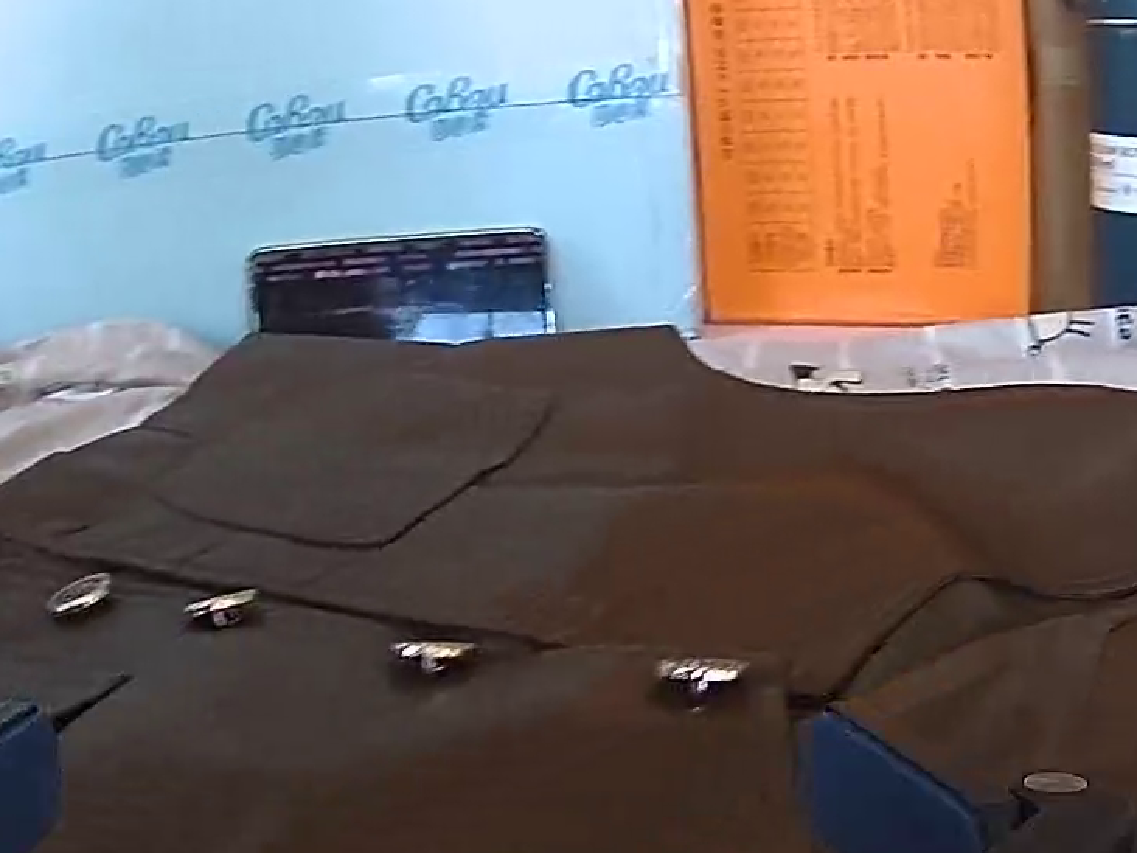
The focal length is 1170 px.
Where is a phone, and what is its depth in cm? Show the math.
Location: (401, 285)
Endpoints: (247, 304), (550, 280)
Size in pixels = sqrt((550 - 247)**2 + (304 - 280)**2) = 304 px
Physical size ~ 16.1 cm
Depth = focal length * physical size / size in pixels = 1170 * 16.1 / 304 = 62.0 cm
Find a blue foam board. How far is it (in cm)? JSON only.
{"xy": [278, 100], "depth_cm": 59.4}
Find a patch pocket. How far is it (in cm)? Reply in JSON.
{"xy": [367, 470], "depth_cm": 39.4}
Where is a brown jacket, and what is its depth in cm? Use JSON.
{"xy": [620, 552], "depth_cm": 31.1}
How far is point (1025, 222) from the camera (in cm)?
57.2
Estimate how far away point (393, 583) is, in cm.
31.2
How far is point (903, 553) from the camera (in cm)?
29.0
